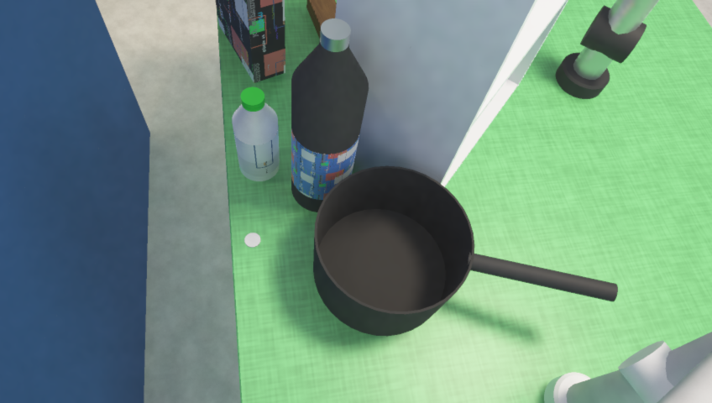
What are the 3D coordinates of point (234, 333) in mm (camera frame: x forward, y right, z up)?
(1509, -372, -406)

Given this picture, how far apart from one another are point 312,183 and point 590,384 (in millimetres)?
418

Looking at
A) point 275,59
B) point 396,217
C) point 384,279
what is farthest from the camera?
point 275,59

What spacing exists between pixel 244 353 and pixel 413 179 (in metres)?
0.316

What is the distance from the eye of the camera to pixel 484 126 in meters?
0.838

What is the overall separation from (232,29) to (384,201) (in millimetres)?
392

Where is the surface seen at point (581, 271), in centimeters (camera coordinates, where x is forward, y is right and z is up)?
(74.0, 34.0, -10.6)

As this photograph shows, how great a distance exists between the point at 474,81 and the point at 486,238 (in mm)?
312

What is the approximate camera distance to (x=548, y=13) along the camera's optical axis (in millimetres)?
681

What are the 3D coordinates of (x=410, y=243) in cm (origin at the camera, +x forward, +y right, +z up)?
(72.5, 8.0, -6.3)

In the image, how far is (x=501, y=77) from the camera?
61.0 cm

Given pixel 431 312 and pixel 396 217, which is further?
pixel 396 217

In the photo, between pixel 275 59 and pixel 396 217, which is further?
pixel 275 59

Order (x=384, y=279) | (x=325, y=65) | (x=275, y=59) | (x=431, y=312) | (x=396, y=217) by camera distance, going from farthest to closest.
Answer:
(x=275, y=59) > (x=396, y=217) > (x=384, y=279) > (x=431, y=312) > (x=325, y=65)

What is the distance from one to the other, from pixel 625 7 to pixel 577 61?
0.436ft

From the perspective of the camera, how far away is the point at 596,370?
670 mm

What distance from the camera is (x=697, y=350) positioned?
1.450 ft

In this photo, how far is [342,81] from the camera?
518mm

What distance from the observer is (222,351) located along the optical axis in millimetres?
1480

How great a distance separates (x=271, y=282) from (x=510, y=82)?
558 mm

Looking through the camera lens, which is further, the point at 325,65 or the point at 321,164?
the point at 321,164

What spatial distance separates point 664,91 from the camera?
95.0 centimetres

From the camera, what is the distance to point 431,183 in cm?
65.5
